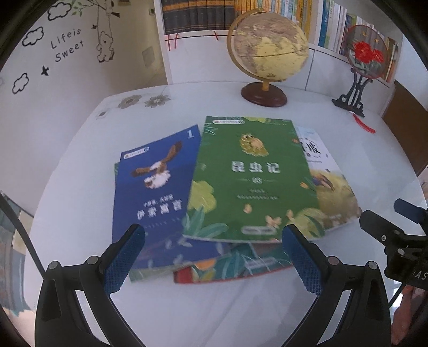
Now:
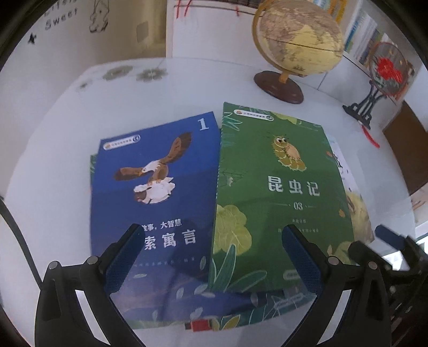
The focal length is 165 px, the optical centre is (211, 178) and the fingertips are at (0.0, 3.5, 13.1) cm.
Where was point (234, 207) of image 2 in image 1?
[205, 182]
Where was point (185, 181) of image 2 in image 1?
[177, 171]
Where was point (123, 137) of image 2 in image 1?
[137, 149]
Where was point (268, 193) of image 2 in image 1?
[231, 173]
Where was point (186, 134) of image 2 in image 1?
[179, 142]
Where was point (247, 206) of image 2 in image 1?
[214, 181]
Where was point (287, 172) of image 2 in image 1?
[249, 157]
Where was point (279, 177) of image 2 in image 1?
[242, 162]
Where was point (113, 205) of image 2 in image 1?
[130, 192]
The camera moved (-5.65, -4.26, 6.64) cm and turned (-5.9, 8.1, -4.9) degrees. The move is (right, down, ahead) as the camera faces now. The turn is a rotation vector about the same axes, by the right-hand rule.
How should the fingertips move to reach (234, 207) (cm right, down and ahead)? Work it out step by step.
Match in image 1: (205, 182)
Lens distortion: small
Without the rotation = (205, 182) rotated by (5.9, -8.1, 4.9) degrees = (182, 163)
Shift in x = 182 − 234 = -52 px
Pixels from centre = 182 − 211 = -29 px
Depth = (focal length × move right − pixels from centre × move ahead) / shift = (165 × (-5.65) − (-29) × 6.64) / (-52) = (-932.25 − (-192.56)) / (-52) = -739.69 / (-52) = 14.2 cm
Right of the camera = (x − centre x) × depth / focal length = (234 − 211) × 14.2 / 165 = 2.0 cm
Down from the camera = (y − centre y) × depth / focal length = (207 − 178) × 14.2 / 165 = 2.5 cm
Offset = (right, down, depth) − fingertips = (2.0, 2.5, 14.2) − (0.0, 3.5, 13.1) = (2.0, -1.0, 1.1) cm
Between the fingers? maybe
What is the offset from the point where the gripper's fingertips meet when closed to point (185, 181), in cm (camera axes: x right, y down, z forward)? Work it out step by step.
Match in image 1: (177, 171)
Lens distortion: small
Without the rotation = (177, 171) rotated by (5.9, -8.1, 4.9) degrees = (153, 149)
Shift in x = 153 − 185 = -32 px
Pixels from centre = 153 − 211 = -58 px
Depth = (focal length × move right − pixels from centre × move ahead) / shift = (165 × (-5.65) − (-58) × 6.64) / (-32) = (-932.25 − (-385.12)) / (-32) = -547.13 / (-32) = 17.1 cm
Right of the camera = (x − centre x) × depth / focal length = (185 − 211) × 17.1 / 165 = -2.7 cm
Down from the camera = (y − centre y) × depth / focal length = (181 − 178) × 17.1 / 165 = 0.3 cm
Offset = (right, down, depth) − fingertips = (-2.7, 0.3, 17.1) − (0.0, 3.5, 13.1) = (-2.7, -3.2, 4.0) cm
Between the fingers? no
